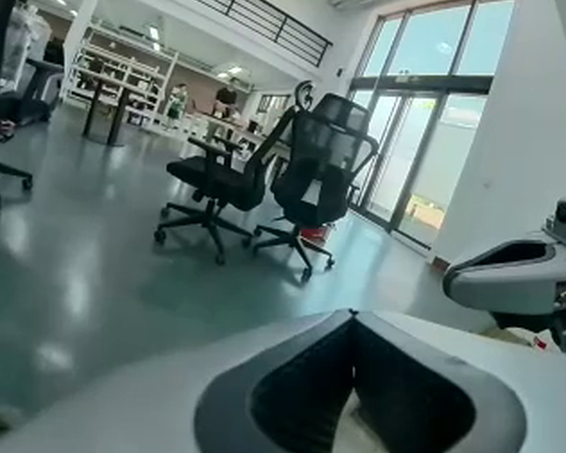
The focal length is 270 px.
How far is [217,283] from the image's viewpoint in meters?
1.398

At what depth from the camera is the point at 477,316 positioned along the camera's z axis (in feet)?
6.165

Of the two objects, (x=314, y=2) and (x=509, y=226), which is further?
(x=314, y=2)

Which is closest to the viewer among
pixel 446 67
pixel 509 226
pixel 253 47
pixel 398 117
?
pixel 509 226

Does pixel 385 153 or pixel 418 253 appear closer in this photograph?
pixel 418 253

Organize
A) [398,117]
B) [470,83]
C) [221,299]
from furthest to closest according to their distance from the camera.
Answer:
[398,117] > [470,83] > [221,299]

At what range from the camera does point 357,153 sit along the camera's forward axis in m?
1.433

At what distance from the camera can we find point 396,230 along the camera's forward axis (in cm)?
393.4

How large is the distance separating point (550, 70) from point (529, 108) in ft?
1.778

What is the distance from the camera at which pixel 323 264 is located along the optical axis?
208.7cm

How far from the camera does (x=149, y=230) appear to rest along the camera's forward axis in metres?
1.638

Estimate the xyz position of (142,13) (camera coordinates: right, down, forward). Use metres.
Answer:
(-3.068, -3.992, 4.324)

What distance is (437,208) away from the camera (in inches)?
131.86

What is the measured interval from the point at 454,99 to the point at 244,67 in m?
4.739

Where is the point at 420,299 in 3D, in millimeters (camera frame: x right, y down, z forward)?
(1042, 615, 1942)

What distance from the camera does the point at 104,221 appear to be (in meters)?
1.505

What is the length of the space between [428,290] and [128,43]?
6.643 metres

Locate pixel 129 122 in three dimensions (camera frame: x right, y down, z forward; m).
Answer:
(-3.032, -1.862, 4.888)

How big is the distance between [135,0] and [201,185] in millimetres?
4871

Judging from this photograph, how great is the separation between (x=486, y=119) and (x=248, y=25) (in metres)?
4.873

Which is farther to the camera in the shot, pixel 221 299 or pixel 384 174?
pixel 384 174

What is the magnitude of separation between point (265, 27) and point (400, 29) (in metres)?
2.860

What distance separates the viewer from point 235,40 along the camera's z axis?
4759mm
